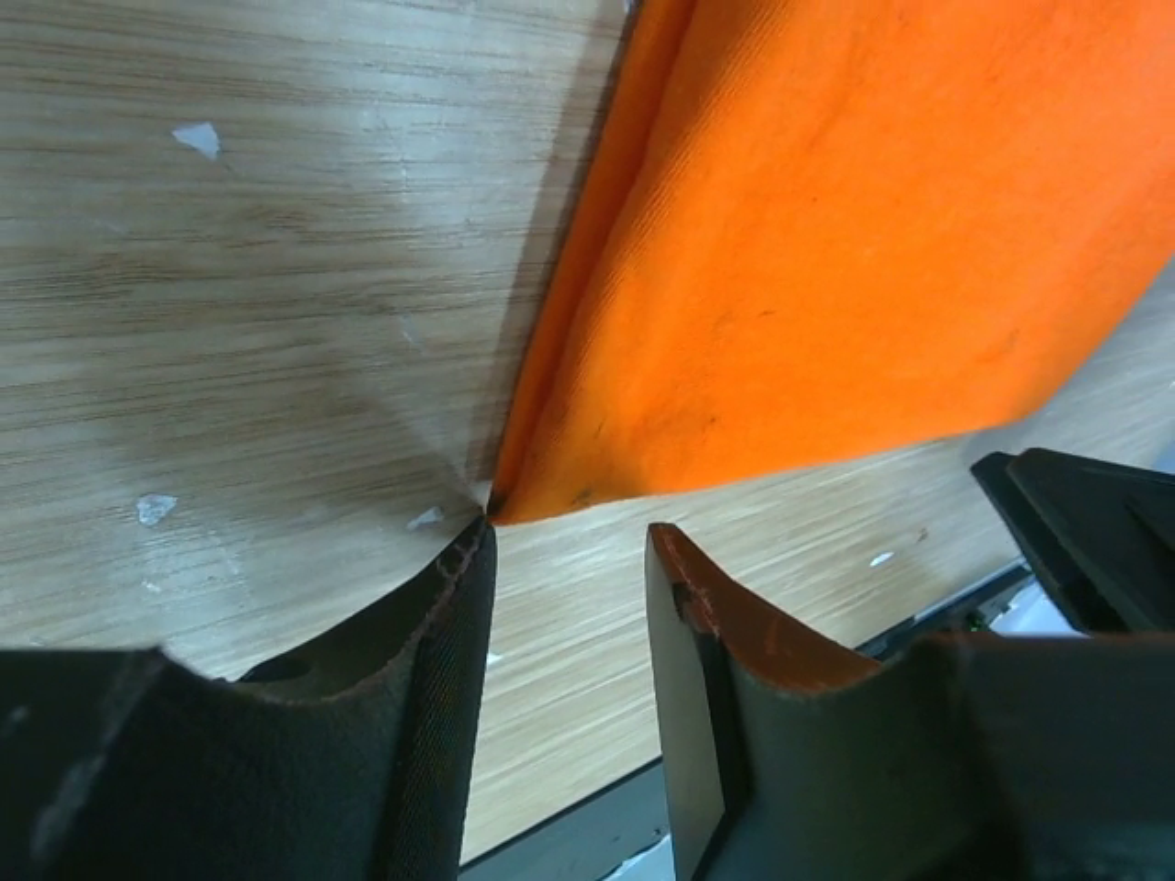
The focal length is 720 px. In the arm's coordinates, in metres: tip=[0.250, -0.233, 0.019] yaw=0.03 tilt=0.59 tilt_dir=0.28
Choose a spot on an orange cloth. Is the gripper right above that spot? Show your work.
Orange cloth: pixel (867, 219)
Where the gripper would land: (559, 516)
Offset right in the picture ≈ 0.070 m
Offset up in the picture ≈ 0.051 m
Picture right, in the arm's axes = (cos(yaw), sin(yaw)) = (cos(0.03), sin(0.03)) = (1.000, 0.030)
Picture up, in the arm's axes = (-sin(yaw), cos(yaw)) = (-0.030, 1.000)
Move = offset right × picture right + offset up × picture up = 0.070 × (1.000, 0.030) + 0.051 × (-0.030, 1.000) = (0.068, 0.053) m
New position = tip + move = (0.250, -0.233) + (0.068, 0.053) = (0.318, -0.180) m
Distance to move = √(0.068² + 0.053²) = 0.086 m
Lined up (within 0.02 m)? 0.086 ≥ 0.02, so no
